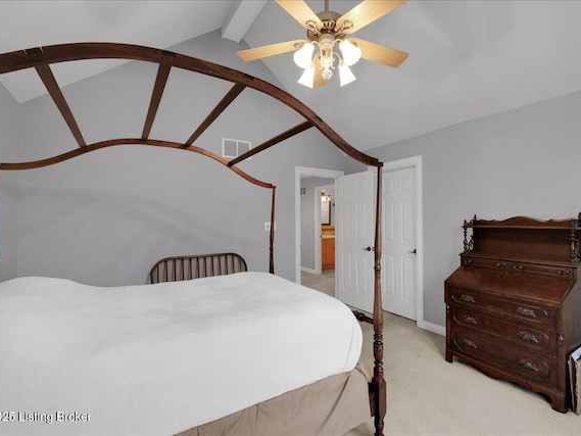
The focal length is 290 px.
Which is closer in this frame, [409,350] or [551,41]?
[551,41]

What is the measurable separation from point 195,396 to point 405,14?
10.1 ft

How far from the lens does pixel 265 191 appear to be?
3822 mm

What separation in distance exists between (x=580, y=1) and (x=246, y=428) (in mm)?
3194

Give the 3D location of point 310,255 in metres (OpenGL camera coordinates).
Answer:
(0.51, -0.92, -6.94)

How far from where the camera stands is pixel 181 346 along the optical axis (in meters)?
1.21

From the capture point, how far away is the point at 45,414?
995 mm

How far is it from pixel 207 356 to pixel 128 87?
120 inches

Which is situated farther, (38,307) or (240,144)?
(240,144)

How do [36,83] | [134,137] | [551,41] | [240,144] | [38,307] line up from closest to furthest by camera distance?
1. [38,307]
2. [551,41]
3. [36,83]
4. [134,137]
5. [240,144]

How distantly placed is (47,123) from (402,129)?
149 inches

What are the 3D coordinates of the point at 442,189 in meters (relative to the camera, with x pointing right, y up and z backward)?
(1.77, 0.33, -3.23)

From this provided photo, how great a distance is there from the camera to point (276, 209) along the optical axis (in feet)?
12.9

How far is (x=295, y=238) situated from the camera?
4.05 meters

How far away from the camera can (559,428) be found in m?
1.74

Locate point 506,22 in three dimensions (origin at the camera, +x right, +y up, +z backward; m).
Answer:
(1.63, 1.46, -2.07)

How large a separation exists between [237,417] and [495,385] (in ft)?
7.07

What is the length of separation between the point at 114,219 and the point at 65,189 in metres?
0.48

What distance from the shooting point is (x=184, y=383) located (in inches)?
45.6

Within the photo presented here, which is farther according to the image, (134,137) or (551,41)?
(134,137)

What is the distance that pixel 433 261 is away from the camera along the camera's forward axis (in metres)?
3.32

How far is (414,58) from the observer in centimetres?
271

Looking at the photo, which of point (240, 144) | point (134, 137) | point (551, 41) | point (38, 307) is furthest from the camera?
point (240, 144)
